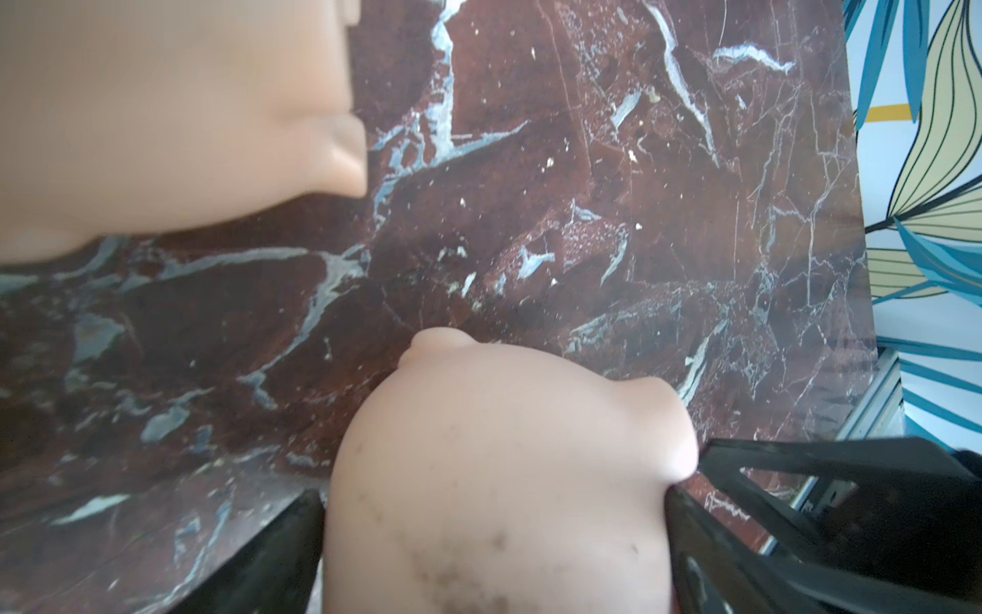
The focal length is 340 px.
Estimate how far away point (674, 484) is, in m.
0.09
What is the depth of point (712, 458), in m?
0.14
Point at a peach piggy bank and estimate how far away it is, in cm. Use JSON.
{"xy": [509, 461], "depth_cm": 7.5}
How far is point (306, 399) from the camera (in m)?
0.13
